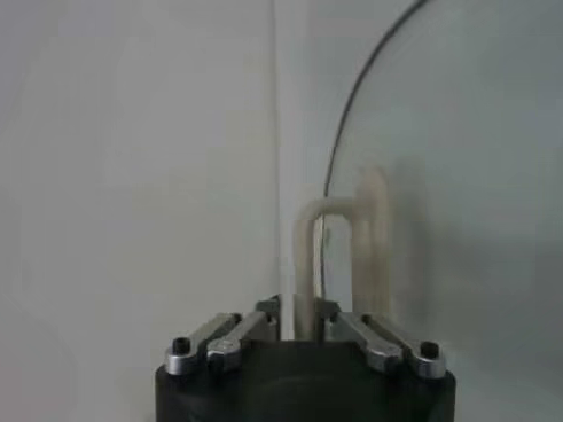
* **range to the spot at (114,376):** 50.4 centimetres.
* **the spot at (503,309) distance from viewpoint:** 16.5 centimetres.
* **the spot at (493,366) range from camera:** 17.1 centimetres.
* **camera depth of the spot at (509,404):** 16.3 centimetres.
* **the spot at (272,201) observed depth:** 52.7 centimetres.
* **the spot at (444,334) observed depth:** 20.9 centimetres.
